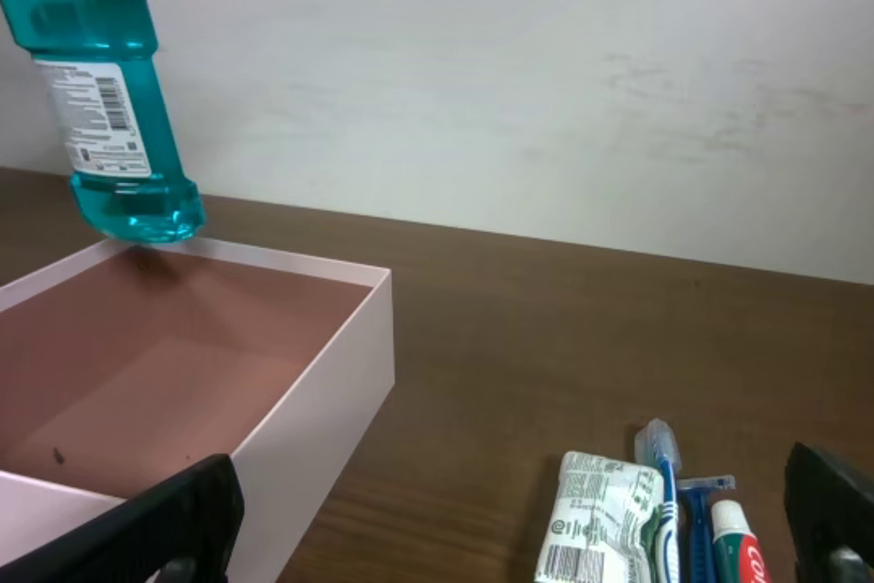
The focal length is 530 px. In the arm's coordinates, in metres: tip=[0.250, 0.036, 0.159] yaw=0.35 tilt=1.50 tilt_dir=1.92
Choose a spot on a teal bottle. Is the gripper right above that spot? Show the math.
Teal bottle: at (88, 39)
Where the gripper would land: below the picture
Error right in the picture ~ -0.197 m
Error up in the picture ~ 0.205 m
Picture right, in the arm's axes = (cos(yaw), sin(yaw)) = (cos(0.35), sin(0.35)) = (0.939, 0.343)
Picture up, in the arm's axes = (-sin(yaw), cos(yaw)) = (-0.343, 0.939)
Move = error right * picture right + error up * picture up = -0.197 * (0.939, 0.343) + 0.205 * (-0.343, 0.939) = (-0.255, 0.125) m
Target = tip + move = (0.250, 0.036) + (-0.255, 0.125) = (-0.005, 0.161) m
Distance to move = sqrt((-0.255)**2 + 0.125**2) = 0.284 m
Lined up (within 0.02 m)? 0.284 >= 0.02, so no
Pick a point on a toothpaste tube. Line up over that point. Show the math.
Toothpaste tube: at (735, 544)
Where the gripper would land: below the picture
Error right in the picture ~ 0.131 m
Error up in the picture ~ 0.098 m
Picture right, in the arm's axes = (cos(yaw), sin(yaw)) = (cos(0.35), sin(0.35)) = (0.939, 0.343)
Picture up, in the arm's axes = (-sin(yaw), cos(yaw)) = (-0.343, 0.939)
Move = error right * picture right + error up * picture up = 0.131 * (0.939, 0.343) + 0.098 * (-0.343, 0.939) = (0.089, 0.137) m
Target = tip + move = (0.250, 0.036) + (0.089, 0.137) = (0.339, 0.173) m
Distance to move = sqrt(0.089**2 + 0.137**2) = 0.163 m
Lined up to begin with (within 0.02 m)? 0.163 >= 0.02, so no
